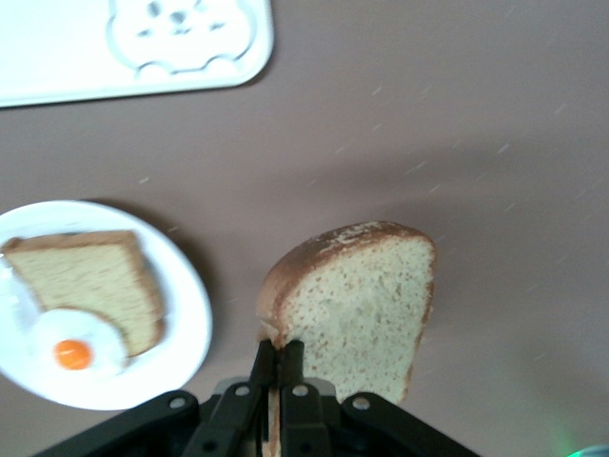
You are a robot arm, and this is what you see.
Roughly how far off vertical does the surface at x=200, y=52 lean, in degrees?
90°
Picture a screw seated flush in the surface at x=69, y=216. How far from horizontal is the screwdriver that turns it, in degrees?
76°
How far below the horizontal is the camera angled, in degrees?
71°
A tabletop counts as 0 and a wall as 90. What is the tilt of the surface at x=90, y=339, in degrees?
2°
